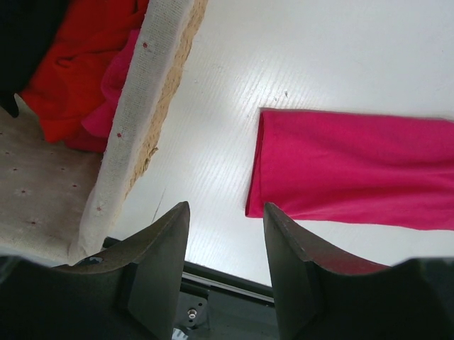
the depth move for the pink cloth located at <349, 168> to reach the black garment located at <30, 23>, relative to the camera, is closer
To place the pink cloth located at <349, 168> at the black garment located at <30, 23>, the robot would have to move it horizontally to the left in the image.
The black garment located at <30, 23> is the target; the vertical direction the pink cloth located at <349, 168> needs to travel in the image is up.
